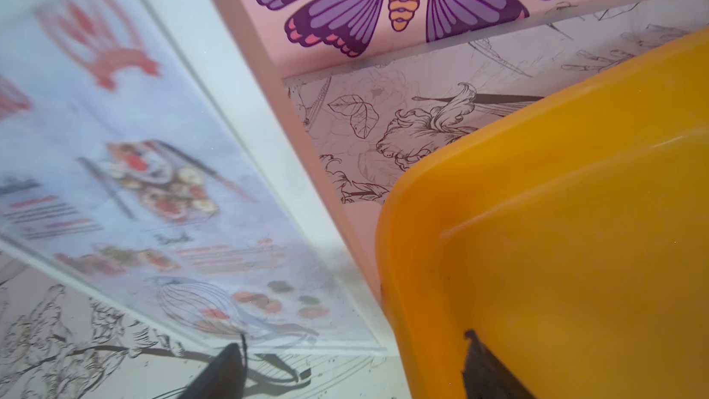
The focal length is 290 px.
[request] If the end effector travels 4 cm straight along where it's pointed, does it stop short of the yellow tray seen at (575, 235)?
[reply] Yes.
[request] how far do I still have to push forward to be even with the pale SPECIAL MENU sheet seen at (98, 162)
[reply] 0.019 m from the fingertips.
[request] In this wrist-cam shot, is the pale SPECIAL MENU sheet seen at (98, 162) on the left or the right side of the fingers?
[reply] Left.
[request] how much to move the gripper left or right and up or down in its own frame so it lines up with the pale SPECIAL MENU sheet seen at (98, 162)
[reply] It's 0.077 m to the left and 0.057 m up in the gripper's frame.
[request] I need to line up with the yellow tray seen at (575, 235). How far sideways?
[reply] It comes to 0.139 m to the right.
